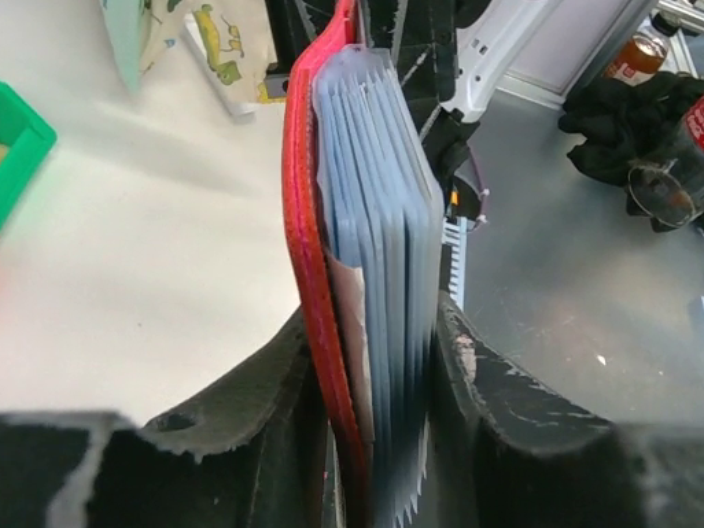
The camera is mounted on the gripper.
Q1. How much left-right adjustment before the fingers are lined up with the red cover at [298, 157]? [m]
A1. 0.013 m to the left

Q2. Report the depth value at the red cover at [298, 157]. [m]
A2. 0.097 m

